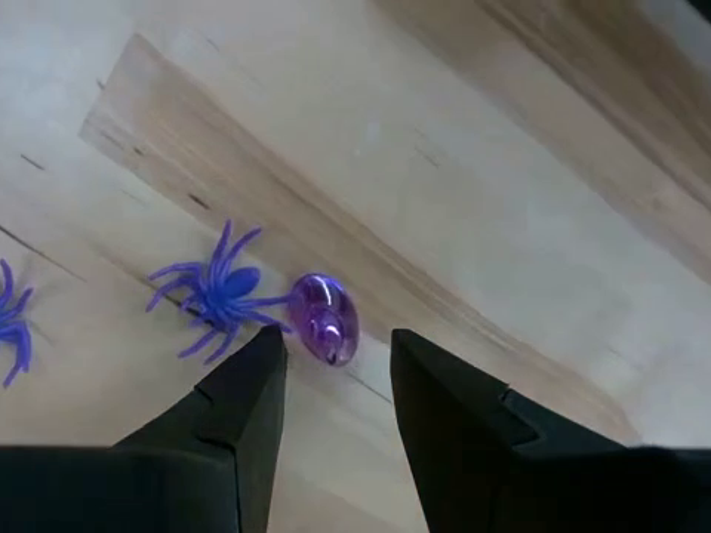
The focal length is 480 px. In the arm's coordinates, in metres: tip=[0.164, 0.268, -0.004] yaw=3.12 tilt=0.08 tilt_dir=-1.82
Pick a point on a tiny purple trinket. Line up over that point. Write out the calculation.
Tiny purple trinket: pixel (320, 308)
Going straight down, the gripper lands at: (342, 350)
Gap right in the picture ≈ -0.005 m
Gap up in the picture ≈ 0.010 m
Picture right, in the arm's axes = (cos(yaw), sin(yaw)) = (cos(3.12), sin(3.12)) = (-1.000, 0.022)
Picture up, in the arm's axes = (-sin(yaw), cos(yaw)) = (-0.022, -1.000)
Move = gap right × picture right + gap up × picture up = -0.005 × (-1.000, 0.022) + 0.010 × (-0.022, -1.000) = (0.005, -0.010) m
New position = tip + move = (0.164, 0.268) + (0.005, -0.010) = (0.169, 0.258) m
Distance to move = √(0.005² + (-0.010)²) = 0.011 m
Lined up already (within 0.02 m)? 0.011 < 0.02, so yes
